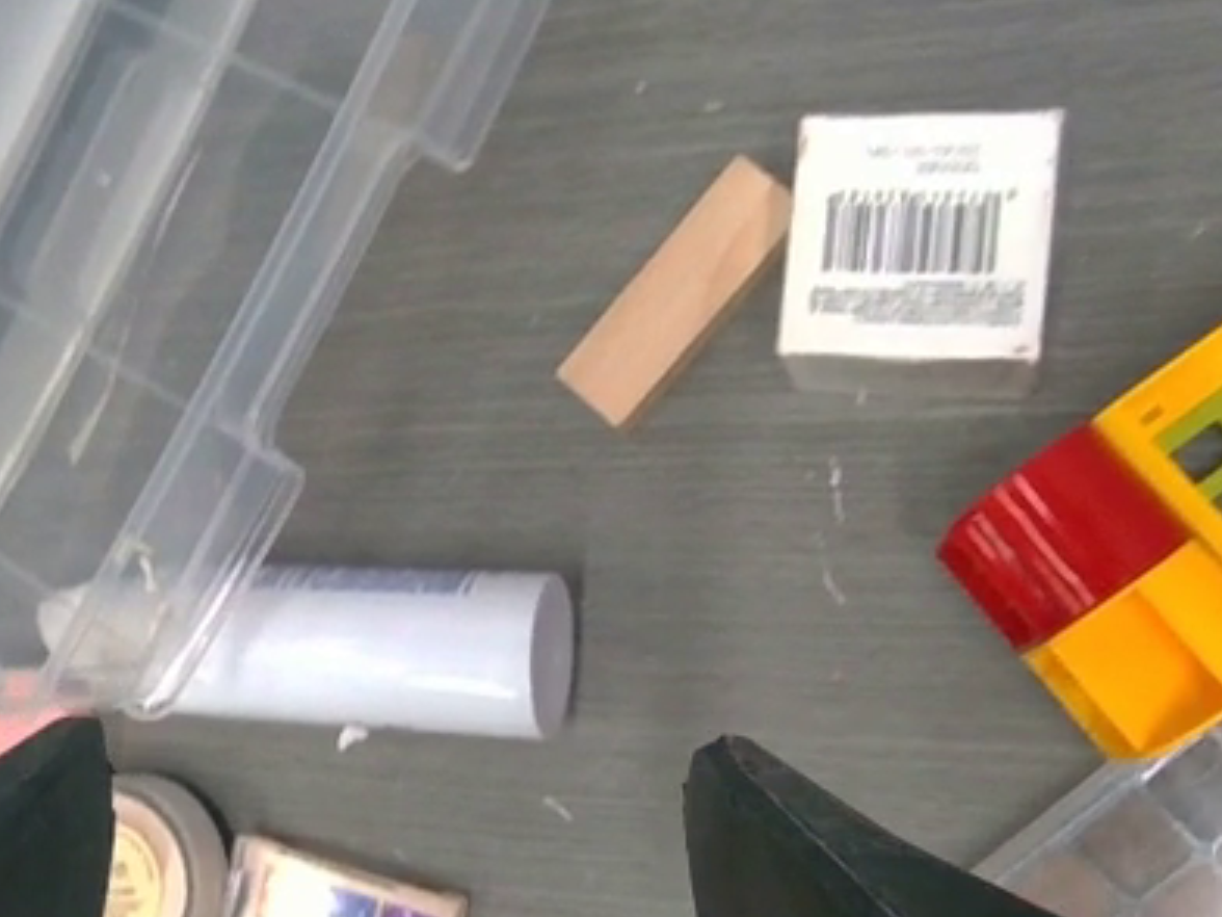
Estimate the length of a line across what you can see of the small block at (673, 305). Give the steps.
Real size ≈ 7.5 cm
Edge pixels: (589, 407), (776, 181)
Size in pixels = sqrt((776 - 589)^2 + (407 - 181)^2) = 293 px
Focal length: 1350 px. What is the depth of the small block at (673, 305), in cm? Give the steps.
Depth = focal length * real size / size in pixels = 1350 * 7.5 / 293 = 34.6 cm
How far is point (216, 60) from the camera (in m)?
0.42
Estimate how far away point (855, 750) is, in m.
0.35
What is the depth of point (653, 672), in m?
0.37
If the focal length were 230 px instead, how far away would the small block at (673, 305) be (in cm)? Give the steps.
Depth = focal length * real size / size in pixels = 230 * 7.5 / 293 = 5.9 cm
